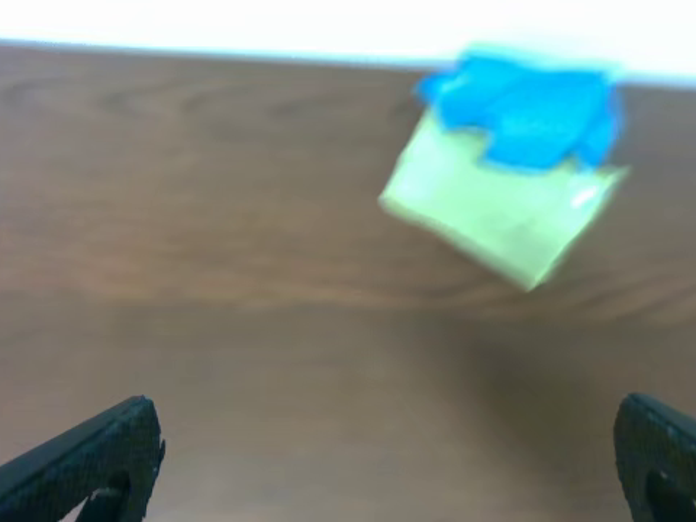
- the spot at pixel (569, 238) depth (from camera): 434 mm.
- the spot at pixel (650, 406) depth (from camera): 82 mm.
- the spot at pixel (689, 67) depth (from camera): 572 mm.
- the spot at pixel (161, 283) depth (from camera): 421 mm.
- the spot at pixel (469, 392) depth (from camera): 365 mm.
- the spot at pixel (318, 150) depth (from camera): 512 mm.
